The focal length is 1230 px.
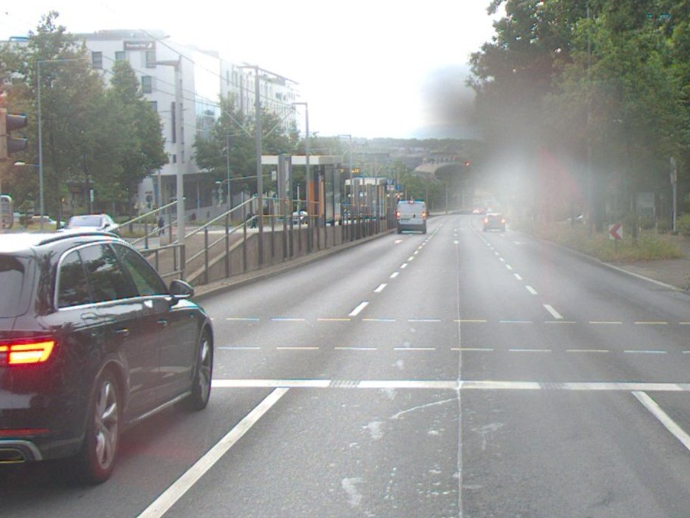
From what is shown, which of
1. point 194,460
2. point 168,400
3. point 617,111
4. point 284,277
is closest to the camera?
point 194,460

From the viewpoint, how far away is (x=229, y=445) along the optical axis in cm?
852

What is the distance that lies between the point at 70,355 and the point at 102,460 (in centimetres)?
86

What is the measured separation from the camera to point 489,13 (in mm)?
54446

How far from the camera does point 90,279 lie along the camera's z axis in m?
7.68

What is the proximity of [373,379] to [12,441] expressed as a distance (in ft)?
19.5

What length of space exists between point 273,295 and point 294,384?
12.8 meters

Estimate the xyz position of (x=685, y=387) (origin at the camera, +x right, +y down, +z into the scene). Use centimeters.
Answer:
(318, 115, 1127)

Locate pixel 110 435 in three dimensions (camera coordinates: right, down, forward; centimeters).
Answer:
(-138, 100, 750)

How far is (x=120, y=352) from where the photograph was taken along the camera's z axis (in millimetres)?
7390

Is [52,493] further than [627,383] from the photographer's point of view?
No

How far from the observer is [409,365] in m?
13.0

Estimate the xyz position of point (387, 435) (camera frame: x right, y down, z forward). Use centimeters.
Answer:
(31, 120, 889)

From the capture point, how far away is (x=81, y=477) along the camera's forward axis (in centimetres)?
720

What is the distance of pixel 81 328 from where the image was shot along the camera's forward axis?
7109mm

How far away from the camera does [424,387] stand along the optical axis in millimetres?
11427

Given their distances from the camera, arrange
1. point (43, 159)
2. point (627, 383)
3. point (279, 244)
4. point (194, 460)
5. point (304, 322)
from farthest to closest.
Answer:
1. point (43, 159)
2. point (279, 244)
3. point (304, 322)
4. point (627, 383)
5. point (194, 460)

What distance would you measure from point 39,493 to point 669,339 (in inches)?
434

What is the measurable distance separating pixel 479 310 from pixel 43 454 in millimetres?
14604

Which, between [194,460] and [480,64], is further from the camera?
[480,64]

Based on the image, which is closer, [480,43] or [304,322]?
[304,322]

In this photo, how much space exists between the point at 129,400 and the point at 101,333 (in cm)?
74

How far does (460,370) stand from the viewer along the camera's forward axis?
12696mm
